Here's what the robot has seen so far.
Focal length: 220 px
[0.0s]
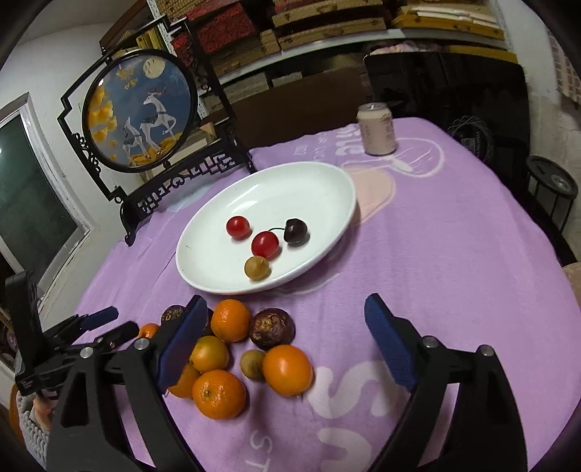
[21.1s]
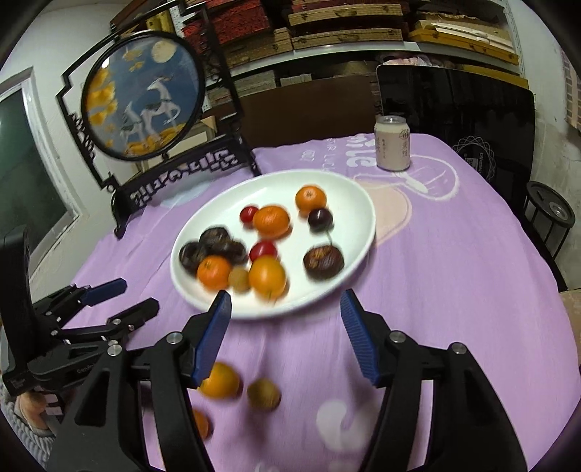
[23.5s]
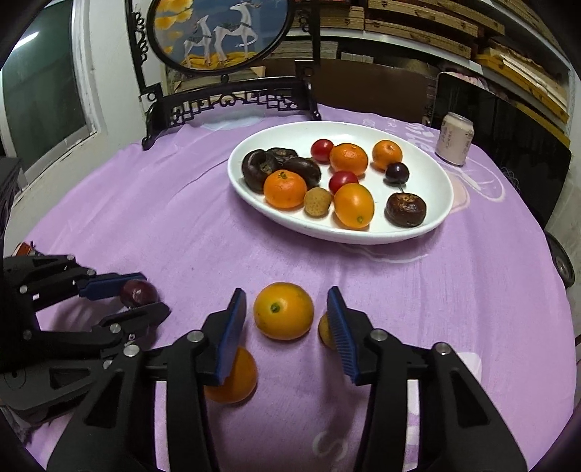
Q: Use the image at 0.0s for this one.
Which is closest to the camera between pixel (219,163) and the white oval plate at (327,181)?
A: The white oval plate at (327,181)
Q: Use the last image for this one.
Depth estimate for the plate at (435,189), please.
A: Roughly 210 mm
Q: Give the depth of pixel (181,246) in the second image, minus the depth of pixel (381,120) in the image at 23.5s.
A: -169 mm
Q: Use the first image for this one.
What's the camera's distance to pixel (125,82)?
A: Roughly 311 mm
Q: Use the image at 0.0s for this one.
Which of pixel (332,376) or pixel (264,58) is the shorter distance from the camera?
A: Pixel (332,376)
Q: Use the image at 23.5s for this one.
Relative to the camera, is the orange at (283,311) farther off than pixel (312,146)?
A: No
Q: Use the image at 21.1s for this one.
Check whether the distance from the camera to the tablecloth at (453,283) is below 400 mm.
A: Yes
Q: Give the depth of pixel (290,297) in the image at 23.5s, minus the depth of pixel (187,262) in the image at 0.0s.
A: -160 mm
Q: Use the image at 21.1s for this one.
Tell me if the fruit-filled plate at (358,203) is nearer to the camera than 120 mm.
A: No
